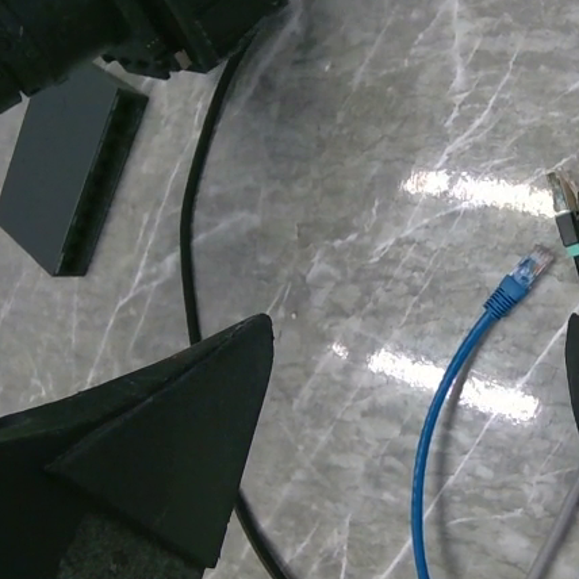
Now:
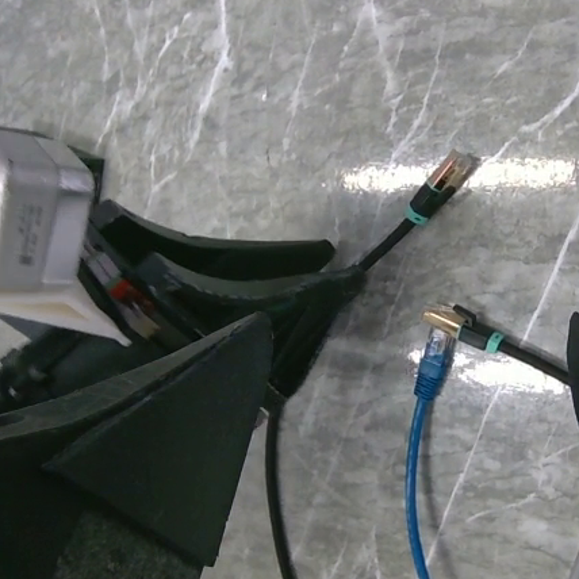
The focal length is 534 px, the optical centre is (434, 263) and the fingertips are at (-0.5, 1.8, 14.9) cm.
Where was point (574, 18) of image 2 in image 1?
out of view
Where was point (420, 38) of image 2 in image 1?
[497, 41]
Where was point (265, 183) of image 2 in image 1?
[310, 152]
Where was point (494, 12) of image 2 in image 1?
[577, 31]
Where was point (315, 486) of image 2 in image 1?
[298, 461]
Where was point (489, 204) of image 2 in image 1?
[534, 216]
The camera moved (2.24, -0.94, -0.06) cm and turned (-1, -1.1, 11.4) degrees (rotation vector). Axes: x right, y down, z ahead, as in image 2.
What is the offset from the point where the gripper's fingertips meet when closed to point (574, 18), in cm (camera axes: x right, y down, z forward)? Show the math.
Match in image 1: out of view, so can't triangulate
Depth by eye ≈ 24.8 cm
Right of the camera = (x − centre x) × depth ÷ focal length = (574 − 434) × 24.8 ÷ 534 = 6.5 cm
Down from the camera = (y − centre y) × depth ÷ focal length = (18 − 263) × 24.8 ÷ 534 = -11.4 cm
From the fingertips = (right, down, depth) − fingertips = (6.5, -11.4, 24.8) − (-0.5, 1.8, 14.9) = (7.0, -13.2, 9.9) cm
Between the fingers? no
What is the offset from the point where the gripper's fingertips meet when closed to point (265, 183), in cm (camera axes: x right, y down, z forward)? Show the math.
Match in image 1: (310, 152)
Lens distortion: small
Corrected for the turn = (310, 152) rotated by (1, 1.1, -11.4) degrees = (300, 169)
Parallax in x = 300 − 265 = 35 px
Pixels from centre = 300 − 434 = -134 px
Depth = (focal length × move right − pixels from centre × move ahead) ÷ parallax = (534 × 2.24 − (-134) × (-0.06)) ÷ 35 = (1196.16 − 8.04) ÷ 35 = 1188.12 ÷ 35 = 33.9 cm
Right of the camera = (x − centre x) × depth ÷ focal length = (265 − 434) × 33.9 ÷ 534 = -10.7 cm
Down from the camera = (y − centre y) × depth ÷ focal length = (183 − 263) × 33.9 ÷ 534 = -5.1 cm
From the fingertips = (right, down, depth) − fingertips = (-10.7, -5.1, 33.9) − (-0.5, 1.8, 14.9) = (-10.2, -6.9, 19.0) cm
Between the fingers? no
